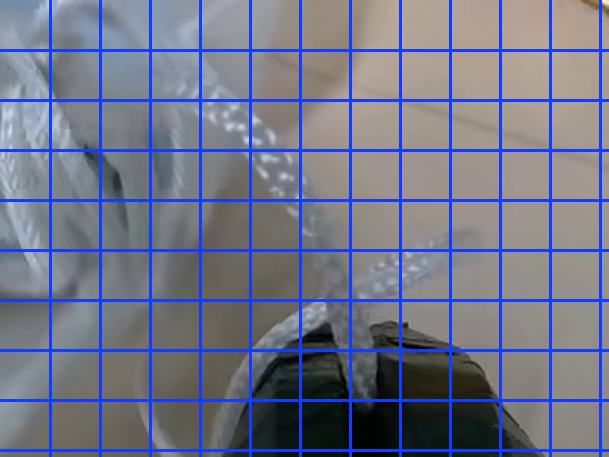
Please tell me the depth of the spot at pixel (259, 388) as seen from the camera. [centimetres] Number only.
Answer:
7.5
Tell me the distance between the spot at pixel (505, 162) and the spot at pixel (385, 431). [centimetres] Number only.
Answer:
14.8
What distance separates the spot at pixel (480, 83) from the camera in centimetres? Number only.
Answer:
23.1
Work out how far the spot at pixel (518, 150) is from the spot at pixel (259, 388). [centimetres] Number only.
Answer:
15.2
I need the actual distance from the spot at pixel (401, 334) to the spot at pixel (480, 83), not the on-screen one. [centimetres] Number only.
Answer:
16.6
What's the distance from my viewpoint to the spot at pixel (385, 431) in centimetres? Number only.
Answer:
6.8
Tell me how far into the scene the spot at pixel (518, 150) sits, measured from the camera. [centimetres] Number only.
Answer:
20.8
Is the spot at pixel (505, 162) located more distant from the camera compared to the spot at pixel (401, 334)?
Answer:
Yes
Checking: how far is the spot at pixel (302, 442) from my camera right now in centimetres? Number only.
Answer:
6.4
